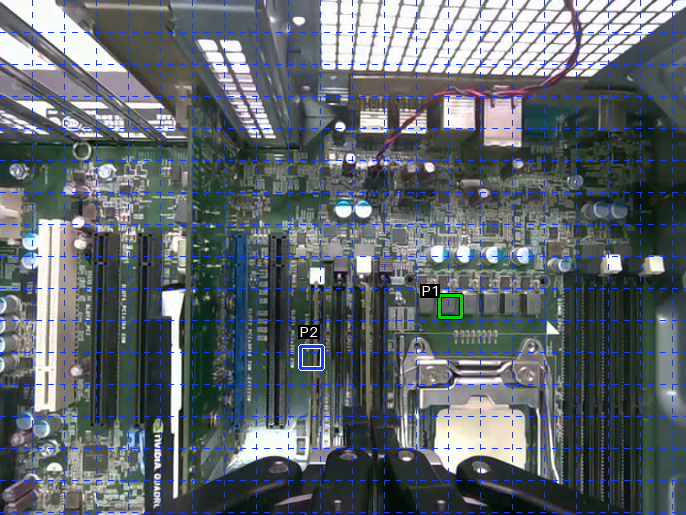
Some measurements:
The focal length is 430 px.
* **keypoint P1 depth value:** 202 mm
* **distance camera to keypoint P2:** 202 mm
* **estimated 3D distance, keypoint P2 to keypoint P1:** 71 mm
